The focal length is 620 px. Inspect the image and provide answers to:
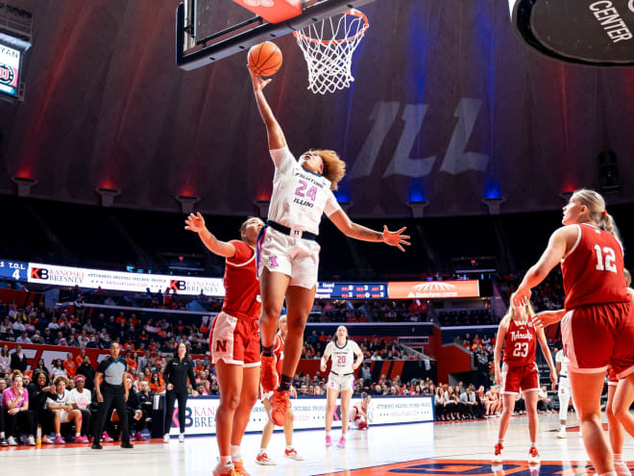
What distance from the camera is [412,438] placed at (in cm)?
1345

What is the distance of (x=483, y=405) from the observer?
28.2 metres

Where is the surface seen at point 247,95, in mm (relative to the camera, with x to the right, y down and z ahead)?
(-3796, -7749, 33594)

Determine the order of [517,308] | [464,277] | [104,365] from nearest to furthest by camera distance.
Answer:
[517,308] → [104,365] → [464,277]

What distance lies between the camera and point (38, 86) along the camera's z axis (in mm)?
29969

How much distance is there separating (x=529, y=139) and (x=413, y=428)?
2220 cm

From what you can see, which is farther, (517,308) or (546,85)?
(546,85)

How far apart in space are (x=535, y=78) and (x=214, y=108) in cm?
1711

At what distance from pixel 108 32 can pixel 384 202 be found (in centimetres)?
1921

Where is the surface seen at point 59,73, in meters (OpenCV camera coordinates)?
(-12.68, -8.07, 30.30)

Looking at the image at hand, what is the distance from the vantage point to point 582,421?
4.36 meters

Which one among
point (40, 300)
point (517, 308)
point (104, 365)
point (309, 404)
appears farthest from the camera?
point (40, 300)

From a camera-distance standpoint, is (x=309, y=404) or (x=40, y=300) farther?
(x=40, y=300)

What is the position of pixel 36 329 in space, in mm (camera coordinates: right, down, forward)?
(-11678, 3806, 25703)

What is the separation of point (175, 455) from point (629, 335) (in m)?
7.72

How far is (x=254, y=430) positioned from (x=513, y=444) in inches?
316

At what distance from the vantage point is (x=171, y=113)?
3384cm

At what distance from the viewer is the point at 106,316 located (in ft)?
104

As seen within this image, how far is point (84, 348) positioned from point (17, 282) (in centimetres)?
883

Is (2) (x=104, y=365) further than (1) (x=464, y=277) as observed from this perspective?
No

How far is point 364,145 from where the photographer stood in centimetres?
3603

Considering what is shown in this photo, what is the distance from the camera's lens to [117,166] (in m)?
34.8

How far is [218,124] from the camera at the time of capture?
34.3m
